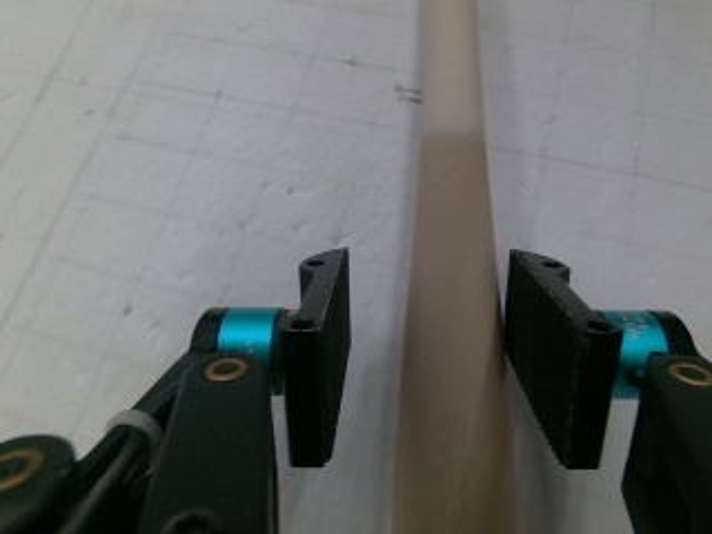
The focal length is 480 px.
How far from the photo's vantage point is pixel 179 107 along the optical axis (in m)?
0.147

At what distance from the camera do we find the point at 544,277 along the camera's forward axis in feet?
0.268

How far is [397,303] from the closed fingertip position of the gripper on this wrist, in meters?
0.009

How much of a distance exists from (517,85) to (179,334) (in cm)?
11.5

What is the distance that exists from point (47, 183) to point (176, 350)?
0.067 metres

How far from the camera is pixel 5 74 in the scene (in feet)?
0.524

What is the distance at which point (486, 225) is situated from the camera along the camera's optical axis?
0.328ft

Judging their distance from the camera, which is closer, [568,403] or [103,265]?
[568,403]

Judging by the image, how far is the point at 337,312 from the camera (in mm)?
84

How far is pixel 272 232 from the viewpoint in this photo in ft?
0.426

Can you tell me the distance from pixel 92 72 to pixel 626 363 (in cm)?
16.8

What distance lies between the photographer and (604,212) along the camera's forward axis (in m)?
0.120

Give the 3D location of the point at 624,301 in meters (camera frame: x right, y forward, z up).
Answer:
(0.065, 0.112, -0.008)

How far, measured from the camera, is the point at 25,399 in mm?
123

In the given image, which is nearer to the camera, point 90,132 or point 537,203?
point 537,203

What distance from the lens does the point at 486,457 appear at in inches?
3.19

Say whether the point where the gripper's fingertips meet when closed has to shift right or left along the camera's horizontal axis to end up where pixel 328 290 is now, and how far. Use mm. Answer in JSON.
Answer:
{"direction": "left", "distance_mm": 21}

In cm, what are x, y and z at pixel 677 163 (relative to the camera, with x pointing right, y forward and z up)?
(8.5, 12.2, 2.7)

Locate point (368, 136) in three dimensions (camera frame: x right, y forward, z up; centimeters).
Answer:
(0.4, 13.6, 3.7)

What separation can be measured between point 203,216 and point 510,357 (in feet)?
0.290

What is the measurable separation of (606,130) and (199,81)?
0.393 feet

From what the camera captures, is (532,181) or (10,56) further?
(10,56)

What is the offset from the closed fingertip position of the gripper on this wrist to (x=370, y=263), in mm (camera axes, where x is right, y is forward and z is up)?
(-12, 11, 8)

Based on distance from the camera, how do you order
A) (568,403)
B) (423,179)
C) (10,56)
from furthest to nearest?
(10,56) → (423,179) → (568,403)

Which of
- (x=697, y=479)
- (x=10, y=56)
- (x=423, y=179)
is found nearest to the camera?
(x=697, y=479)

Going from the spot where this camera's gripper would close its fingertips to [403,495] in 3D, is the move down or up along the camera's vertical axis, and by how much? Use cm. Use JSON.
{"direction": "down", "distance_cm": 3.2}
